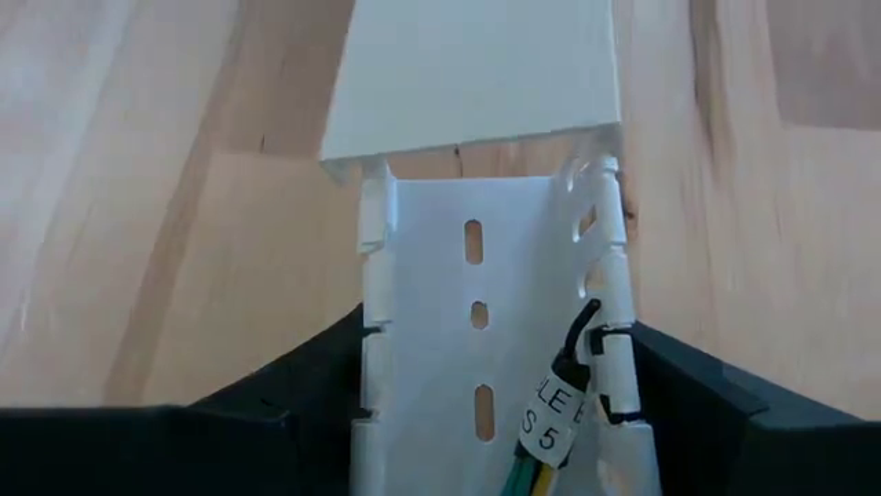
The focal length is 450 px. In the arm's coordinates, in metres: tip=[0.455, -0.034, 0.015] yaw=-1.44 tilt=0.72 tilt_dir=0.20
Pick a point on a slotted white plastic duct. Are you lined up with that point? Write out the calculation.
Slotted white plastic duct: pixel (474, 317)
Spot straight below the gripper: (485, 329)
Gap right in the picture ≈ -0.003 m
Gap up in the picture ≈ 0.001 m
Picture right, in the arm's axes = (cos(yaw), sin(yaw)) = (cos(-1.44), sin(-1.44)) = (0.130, -0.991)
Picture up, in the arm's axes = (-sin(yaw), cos(yaw)) = (0.991, 0.130)
Move = gap right × picture right + gap up × picture up = -0.003 × (0.130, -0.991) + 0.001 × (0.991, 0.130) = (0.001, 0.003) m
New position = tip + move = (0.455, -0.034) + (0.001, 0.003) = (0.456, -0.031) m
Length of the move = √(0.001² + 0.003²) = 0.003 m
Lined up (within 0.02 m)? 0.003 < 0.02, so yes
